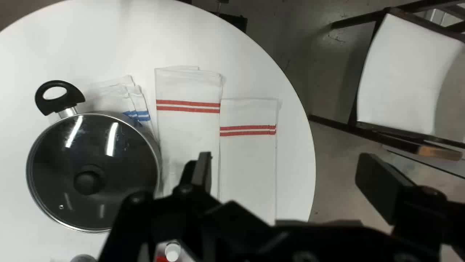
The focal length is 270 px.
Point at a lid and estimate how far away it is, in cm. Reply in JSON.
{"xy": [120, 164], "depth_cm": 52.3}
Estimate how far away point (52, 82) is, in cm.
48.1
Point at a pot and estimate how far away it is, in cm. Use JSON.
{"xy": [74, 92], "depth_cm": 49.5}
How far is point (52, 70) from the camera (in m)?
0.580
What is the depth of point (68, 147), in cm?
51.2
